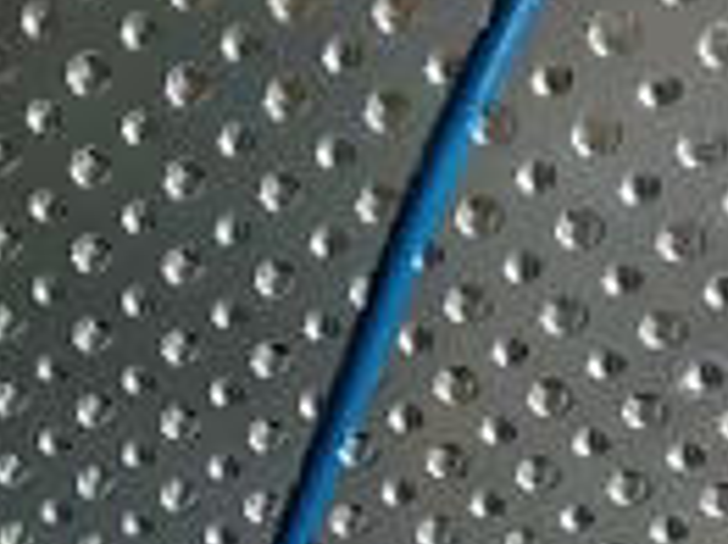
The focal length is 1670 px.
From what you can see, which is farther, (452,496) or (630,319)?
(452,496)

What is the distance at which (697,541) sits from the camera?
0.368 m

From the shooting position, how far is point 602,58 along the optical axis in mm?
321

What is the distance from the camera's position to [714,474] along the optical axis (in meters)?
0.360

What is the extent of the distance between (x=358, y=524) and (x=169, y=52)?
4.64 inches

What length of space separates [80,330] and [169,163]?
47mm

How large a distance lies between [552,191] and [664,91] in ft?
0.092

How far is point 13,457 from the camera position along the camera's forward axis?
386 mm

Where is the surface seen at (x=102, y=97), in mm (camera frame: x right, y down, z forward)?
(-52, -35, 337)

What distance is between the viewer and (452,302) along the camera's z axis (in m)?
0.351

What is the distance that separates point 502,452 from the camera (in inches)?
14.33

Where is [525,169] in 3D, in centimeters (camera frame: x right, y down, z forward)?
(3.2, -2.0, 33.5)

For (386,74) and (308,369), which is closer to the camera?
(386,74)

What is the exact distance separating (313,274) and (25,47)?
7.4 cm

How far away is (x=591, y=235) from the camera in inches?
13.42

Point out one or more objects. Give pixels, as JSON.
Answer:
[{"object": "taut blue cable", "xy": [452, 163]}]

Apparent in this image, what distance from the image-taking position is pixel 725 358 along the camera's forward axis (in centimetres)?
34.7

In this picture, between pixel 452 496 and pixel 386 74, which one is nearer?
pixel 386 74
